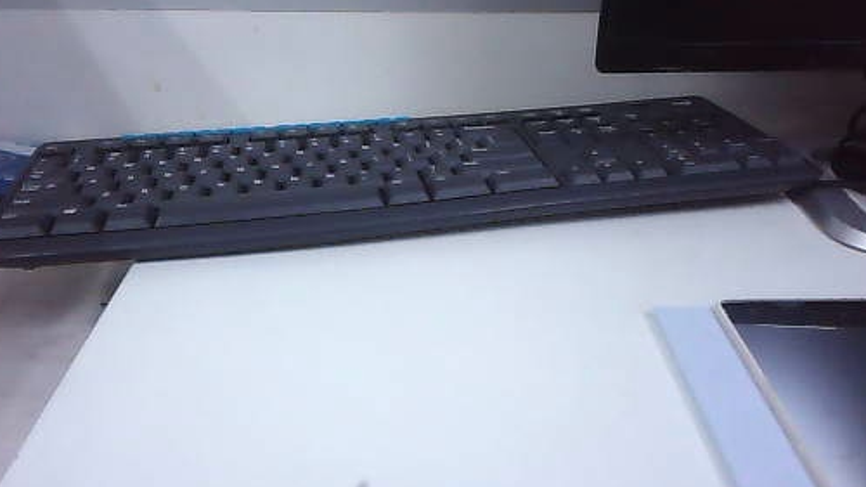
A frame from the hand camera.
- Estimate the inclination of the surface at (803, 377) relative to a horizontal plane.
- 0 deg.
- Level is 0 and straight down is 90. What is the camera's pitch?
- 29 deg.
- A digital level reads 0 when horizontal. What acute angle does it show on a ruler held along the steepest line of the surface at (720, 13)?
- 87 deg.
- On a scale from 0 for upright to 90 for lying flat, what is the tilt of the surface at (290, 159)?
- 89 deg.
